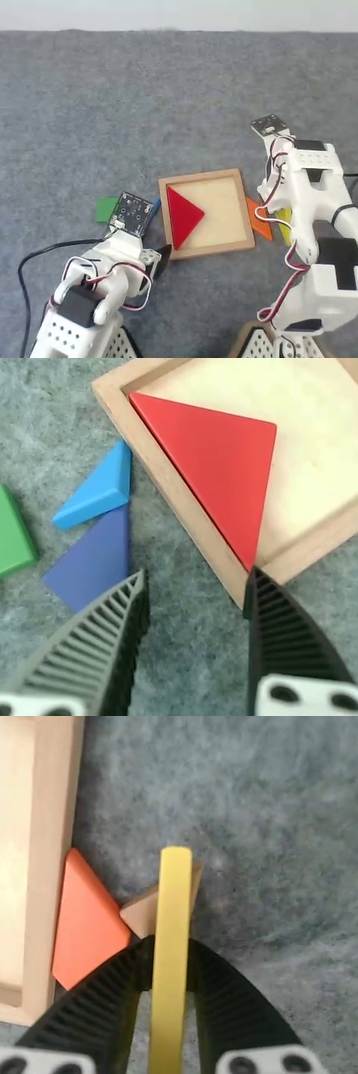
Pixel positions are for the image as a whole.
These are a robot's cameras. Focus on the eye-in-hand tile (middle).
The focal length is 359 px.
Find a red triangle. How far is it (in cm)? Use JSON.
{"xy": [216, 464], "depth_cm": 15.8}
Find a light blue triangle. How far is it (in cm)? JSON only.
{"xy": [96, 491], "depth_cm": 14.7}
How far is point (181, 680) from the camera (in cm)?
15.2
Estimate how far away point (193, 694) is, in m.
0.151
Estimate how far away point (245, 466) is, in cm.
15.9
